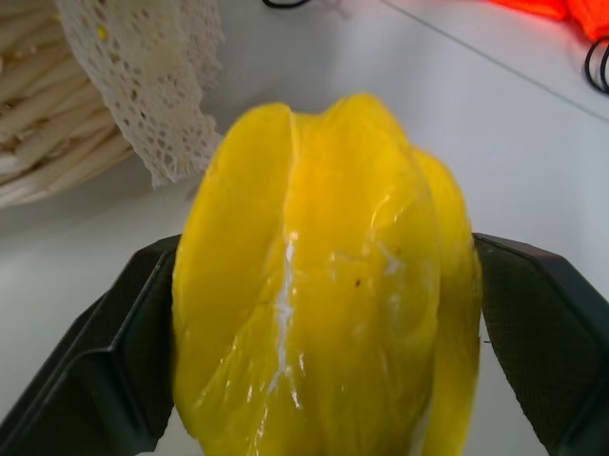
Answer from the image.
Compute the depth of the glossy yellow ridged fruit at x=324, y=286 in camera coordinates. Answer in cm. I'd say 6.1 cm.
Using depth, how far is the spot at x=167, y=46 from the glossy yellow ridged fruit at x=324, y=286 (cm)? I'd say 7.4 cm.
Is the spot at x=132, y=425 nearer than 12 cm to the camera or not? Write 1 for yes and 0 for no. 1
